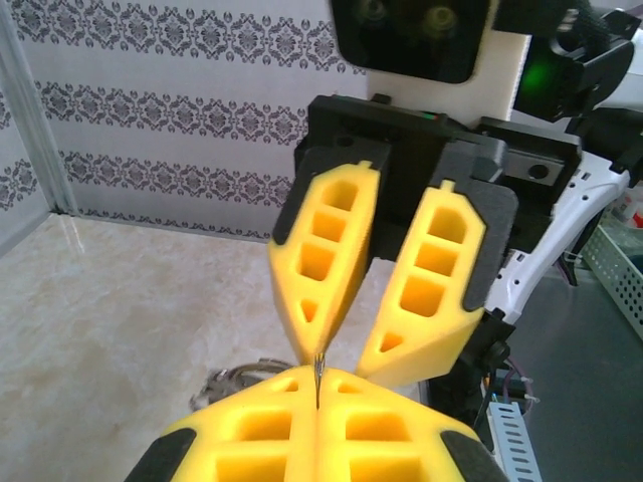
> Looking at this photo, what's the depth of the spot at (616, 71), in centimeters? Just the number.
21.2
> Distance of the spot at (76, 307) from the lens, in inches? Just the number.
23.4
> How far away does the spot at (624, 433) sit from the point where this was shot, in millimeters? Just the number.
489
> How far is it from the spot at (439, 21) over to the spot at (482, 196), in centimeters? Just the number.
5.0
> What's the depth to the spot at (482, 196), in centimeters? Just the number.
11.7
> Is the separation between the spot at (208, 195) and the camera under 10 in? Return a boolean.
False
